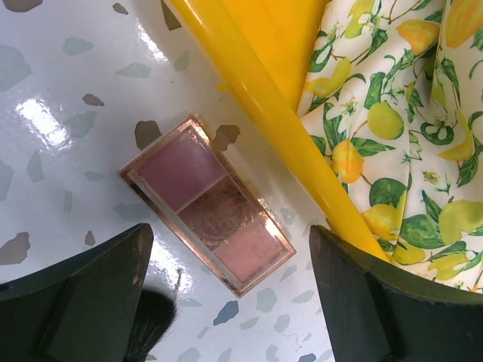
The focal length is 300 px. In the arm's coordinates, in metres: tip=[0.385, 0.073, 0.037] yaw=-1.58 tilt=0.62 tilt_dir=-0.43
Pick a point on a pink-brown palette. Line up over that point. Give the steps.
Pink-brown palette: pixel (207, 204)
Spot straight below the gripper: (222, 218)
Offset right in the image ~ -0.007 m
Offset up in the image ~ 0.009 m
Image right, in the arm's axes = (cos(yaw), sin(yaw)) = (cos(-1.58), sin(-1.58)) = (-0.009, -1.000)
Image up, in the arm's axes = (-sin(yaw), cos(yaw)) = (1.000, -0.009)
Move = offset right * image right + offset up * image up = -0.007 * (-0.009, -1.000) + 0.009 * (1.000, -0.009) = (0.009, 0.007) m
Target = tip + move = (0.385, 0.073) + (0.009, 0.007) = (0.394, 0.080) m
Distance to move = sqrt(0.009**2 + 0.007**2) = 0.011 m
Already lined up (within 0.02 m)? 0.011 < 0.02, so yes
